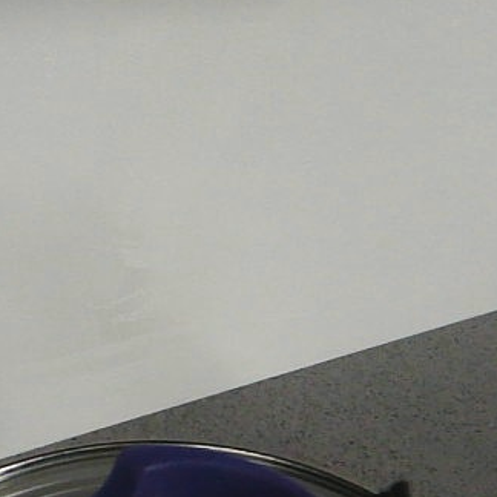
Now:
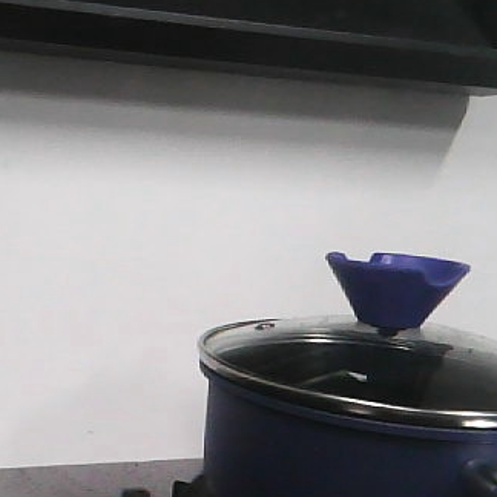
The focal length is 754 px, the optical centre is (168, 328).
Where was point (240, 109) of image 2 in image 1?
out of view
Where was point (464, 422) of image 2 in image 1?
out of view
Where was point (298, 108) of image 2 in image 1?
out of view
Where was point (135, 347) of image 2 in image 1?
out of view
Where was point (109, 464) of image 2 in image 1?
out of view
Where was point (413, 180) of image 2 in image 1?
out of view
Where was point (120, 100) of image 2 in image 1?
out of view
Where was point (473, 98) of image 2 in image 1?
out of view
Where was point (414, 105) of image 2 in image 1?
out of view
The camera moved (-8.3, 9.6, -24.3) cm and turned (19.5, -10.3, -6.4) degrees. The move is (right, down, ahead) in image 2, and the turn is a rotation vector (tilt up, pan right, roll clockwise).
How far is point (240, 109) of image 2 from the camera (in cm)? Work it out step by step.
Match in image 1: out of view, so can't triangulate
Depth ≈ 57.7 cm
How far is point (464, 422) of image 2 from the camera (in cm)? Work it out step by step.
Match in image 1: out of view, so can't triangulate
Depth ≈ 26.1 cm
